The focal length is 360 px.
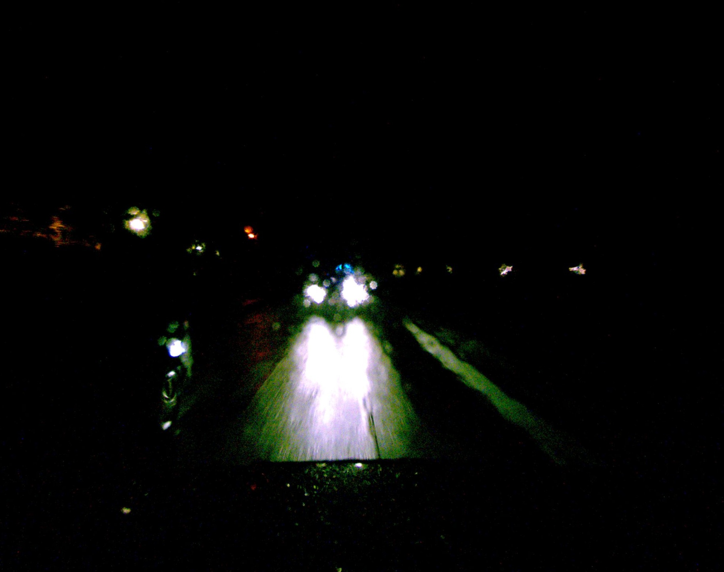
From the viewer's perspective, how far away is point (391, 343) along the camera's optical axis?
28.3 feet

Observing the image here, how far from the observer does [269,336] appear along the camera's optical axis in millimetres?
9993

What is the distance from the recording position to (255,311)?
16959 mm

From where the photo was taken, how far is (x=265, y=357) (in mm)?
7365

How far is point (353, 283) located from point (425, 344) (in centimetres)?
741

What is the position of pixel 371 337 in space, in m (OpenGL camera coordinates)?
(0.22, -1.34, -9.37)

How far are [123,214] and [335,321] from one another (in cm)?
7155

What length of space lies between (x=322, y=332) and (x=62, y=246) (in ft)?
66.3

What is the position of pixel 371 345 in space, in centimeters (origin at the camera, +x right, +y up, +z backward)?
(20, -138, -838)

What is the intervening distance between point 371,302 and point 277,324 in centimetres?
819

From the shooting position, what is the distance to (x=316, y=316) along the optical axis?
14463 mm

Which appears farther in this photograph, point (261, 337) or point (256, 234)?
point (256, 234)

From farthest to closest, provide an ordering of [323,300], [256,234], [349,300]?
1. [256,234]
2. [349,300]
3. [323,300]

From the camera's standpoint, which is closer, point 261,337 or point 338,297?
point 261,337

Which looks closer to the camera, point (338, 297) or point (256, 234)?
point (338, 297)

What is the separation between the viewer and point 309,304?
2020 cm

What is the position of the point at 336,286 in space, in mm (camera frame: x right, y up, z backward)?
(-993, -38, -14044)

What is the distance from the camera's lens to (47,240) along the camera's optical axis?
19255 millimetres

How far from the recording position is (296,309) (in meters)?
17.4

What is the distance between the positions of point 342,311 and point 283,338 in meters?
4.64

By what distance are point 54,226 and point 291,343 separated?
19903 millimetres

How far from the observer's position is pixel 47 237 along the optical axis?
1910cm

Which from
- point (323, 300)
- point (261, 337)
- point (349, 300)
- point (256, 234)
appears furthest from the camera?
point (256, 234)
